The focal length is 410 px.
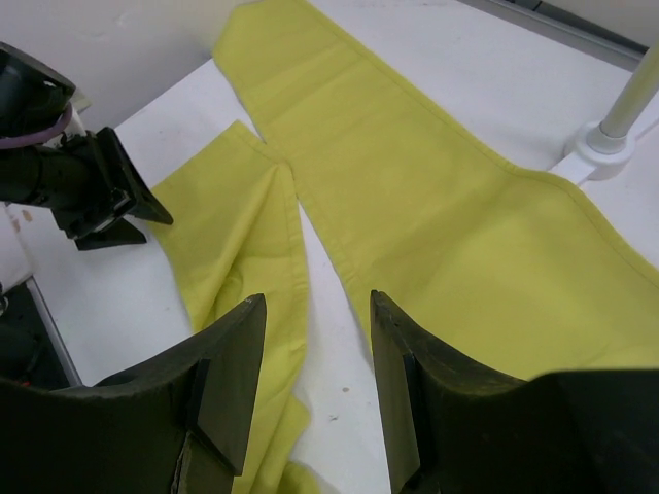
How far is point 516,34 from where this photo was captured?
535mm

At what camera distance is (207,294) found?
0.425 m

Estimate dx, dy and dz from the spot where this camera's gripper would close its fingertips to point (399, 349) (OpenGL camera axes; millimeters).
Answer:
(20, -3, 57)

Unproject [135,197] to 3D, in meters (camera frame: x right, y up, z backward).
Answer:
(-0.194, 0.052, -0.401)

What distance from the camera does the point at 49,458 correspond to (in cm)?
4.3

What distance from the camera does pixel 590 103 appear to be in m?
0.461

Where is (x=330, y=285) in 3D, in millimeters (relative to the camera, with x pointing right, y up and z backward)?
(-2, -37, -425)

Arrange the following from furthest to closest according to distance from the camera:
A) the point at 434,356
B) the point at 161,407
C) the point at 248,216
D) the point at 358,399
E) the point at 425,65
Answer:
the point at 425,65 > the point at 248,216 > the point at 358,399 > the point at 434,356 > the point at 161,407

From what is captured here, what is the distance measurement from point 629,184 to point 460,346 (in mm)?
243

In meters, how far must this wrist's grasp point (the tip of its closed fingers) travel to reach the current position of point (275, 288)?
0.285

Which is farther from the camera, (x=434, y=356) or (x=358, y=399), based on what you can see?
(x=358, y=399)

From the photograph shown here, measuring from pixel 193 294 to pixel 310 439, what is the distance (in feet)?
0.632

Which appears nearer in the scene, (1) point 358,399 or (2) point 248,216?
(1) point 358,399

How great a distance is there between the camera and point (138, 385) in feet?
0.224

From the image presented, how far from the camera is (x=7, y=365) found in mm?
424

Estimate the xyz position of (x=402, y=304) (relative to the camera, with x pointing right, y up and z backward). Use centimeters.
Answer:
(6.7, -5.1, -38.8)

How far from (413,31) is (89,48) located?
0.471 metres

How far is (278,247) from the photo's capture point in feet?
1.487

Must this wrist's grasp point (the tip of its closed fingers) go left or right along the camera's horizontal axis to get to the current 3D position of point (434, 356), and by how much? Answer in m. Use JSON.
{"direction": "right", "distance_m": 0.027}

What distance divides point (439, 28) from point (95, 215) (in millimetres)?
509

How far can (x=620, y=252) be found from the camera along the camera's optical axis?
0.374m

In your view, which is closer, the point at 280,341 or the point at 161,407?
the point at 161,407

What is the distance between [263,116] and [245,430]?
506 mm

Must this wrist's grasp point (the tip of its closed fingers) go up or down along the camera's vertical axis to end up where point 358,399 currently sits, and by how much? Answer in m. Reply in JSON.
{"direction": "down", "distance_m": 0.116}

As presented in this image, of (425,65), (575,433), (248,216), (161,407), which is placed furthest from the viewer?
(425,65)

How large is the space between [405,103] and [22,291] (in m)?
0.542

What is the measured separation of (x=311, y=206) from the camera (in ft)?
1.555
